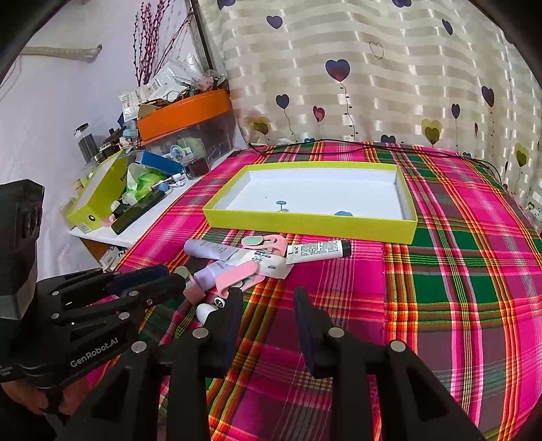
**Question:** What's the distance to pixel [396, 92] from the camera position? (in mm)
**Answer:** about 366mm

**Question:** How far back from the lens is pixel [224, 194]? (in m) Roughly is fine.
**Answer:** about 0.34m

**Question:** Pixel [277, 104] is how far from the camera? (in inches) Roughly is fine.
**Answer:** about 20in

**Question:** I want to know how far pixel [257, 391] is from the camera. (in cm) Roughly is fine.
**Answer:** about 13cm

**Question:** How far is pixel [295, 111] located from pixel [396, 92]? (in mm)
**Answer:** about 301mm

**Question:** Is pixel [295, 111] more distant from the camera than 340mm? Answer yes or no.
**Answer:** yes

